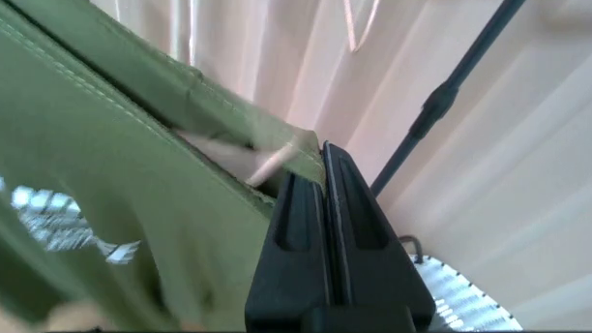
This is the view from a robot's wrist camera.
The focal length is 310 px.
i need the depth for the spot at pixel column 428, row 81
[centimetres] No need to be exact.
It's 66 centimetres away.

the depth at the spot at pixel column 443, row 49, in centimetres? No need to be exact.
It's 61 centimetres away.

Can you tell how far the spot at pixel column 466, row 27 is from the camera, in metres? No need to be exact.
It's about 0.57 metres away.

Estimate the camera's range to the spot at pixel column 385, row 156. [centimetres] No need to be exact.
Looks like 84 centimetres.

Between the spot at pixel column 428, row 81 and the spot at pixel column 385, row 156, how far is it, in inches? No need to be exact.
Around 9 inches.

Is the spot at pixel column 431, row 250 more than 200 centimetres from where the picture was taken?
No.

